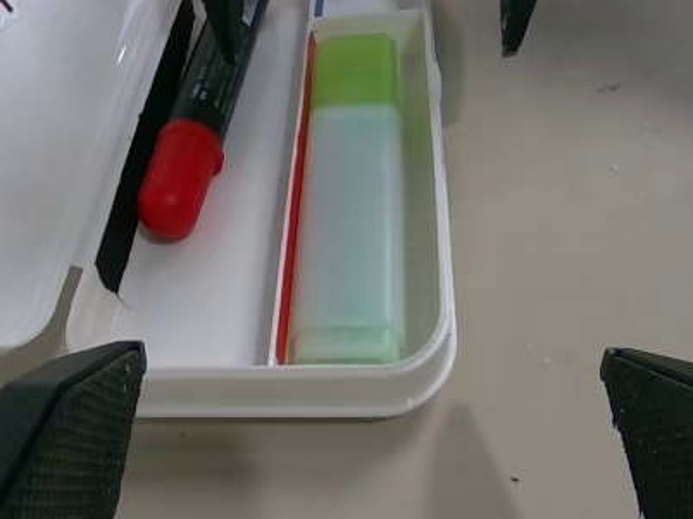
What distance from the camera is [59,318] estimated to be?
0.546 feet

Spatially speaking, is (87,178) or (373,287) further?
(87,178)

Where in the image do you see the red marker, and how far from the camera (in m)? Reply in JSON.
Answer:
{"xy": [200, 119], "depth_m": 0.198}

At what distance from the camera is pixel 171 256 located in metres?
0.184

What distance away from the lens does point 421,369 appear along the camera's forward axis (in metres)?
0.137

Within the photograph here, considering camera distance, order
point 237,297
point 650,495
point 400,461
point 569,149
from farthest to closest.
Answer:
point 569,149
point 237,297
point 400,461
point 650,495

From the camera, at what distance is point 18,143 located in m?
0.170

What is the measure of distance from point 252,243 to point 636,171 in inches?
4.30

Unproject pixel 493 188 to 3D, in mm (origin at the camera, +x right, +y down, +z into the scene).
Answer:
(41, -20, 196)

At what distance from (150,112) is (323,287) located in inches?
3.54

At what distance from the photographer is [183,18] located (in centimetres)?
24.1

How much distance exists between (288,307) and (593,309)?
0.241ft

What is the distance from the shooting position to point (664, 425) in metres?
0.087

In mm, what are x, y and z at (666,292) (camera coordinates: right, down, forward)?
(78, 8, 166)

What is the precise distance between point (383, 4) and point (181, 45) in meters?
0.073

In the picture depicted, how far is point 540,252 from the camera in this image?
0.179 m

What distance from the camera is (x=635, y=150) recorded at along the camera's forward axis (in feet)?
0.659

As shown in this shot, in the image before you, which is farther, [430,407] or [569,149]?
[569,149]
